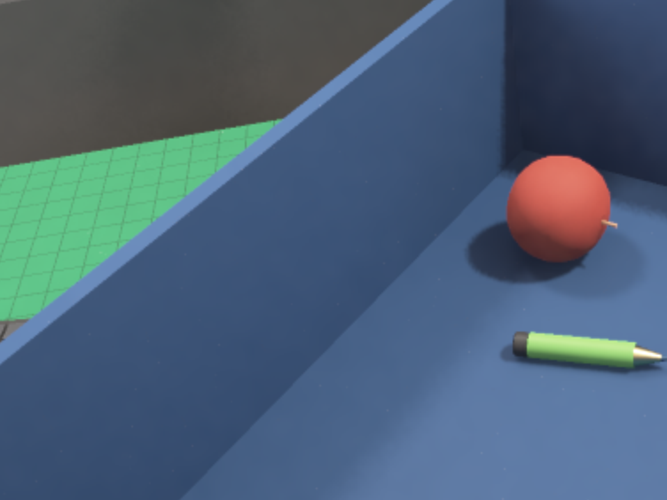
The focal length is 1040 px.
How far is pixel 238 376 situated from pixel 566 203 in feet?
0.80

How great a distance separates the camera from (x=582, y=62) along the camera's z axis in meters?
0.76

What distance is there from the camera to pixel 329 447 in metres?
0.64

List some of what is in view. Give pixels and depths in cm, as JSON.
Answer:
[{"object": "marker", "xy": [584, 350], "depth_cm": 64.1}]

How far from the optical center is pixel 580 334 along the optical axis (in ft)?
2.20

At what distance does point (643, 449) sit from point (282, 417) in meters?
0.23

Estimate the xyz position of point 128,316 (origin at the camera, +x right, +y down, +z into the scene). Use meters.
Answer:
(-0.108, 0.035, 0.555)

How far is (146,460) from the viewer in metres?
0.60

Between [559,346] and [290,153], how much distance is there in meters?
0.21

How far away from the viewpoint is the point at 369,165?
0.69 meters

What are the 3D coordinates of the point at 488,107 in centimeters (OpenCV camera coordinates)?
(11.8, -10.9, 78.5)

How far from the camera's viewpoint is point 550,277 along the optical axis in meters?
0.72

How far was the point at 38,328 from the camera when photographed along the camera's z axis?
514 millimetres

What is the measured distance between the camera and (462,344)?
685 millimetres
